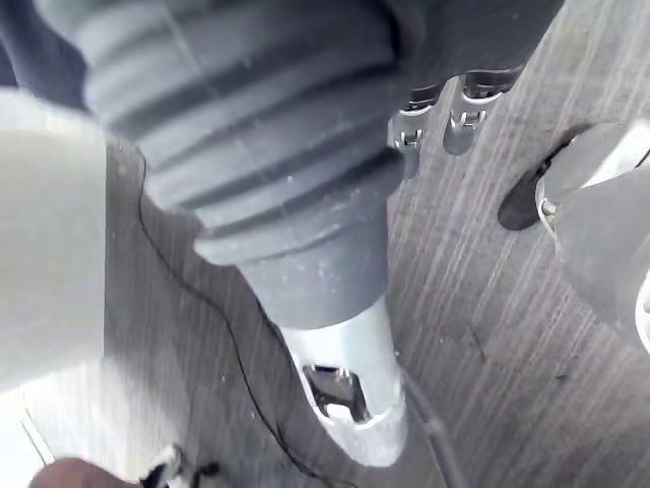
Question: What distance separates the surface at <550, 122> from the surface at <214, 295> (centimeters)? Digits only.
Answer: 80.8

Question: Estimate how far the surface at <557, 397> lies from the surface at <575, 369> in the physical scene. (in centimeters) Digits only.
Answer: 6.5

Question: How far does the surface at <439, 302> sit from the surface at <205, 289> (centimeters)? Digits only.
Answer: 60.3

Question: What depth does the camera see the surface at <550, 122> at (centimeters)? Digits only.
Answer: 48.0

Question: Which would the camera see as farther away: the surface at <264, 179> or the surface at <557, 397>?
Answer: surface at <557, 397>

Question: Between the surface at <205, 289> and the surface at <439, 302>, what's closest to the camera?
Answer: surface at <439, 302>

Question: Give me the depth of the surface at <214, 295>. (in centimeters) Digits only.
Answer: 84.2

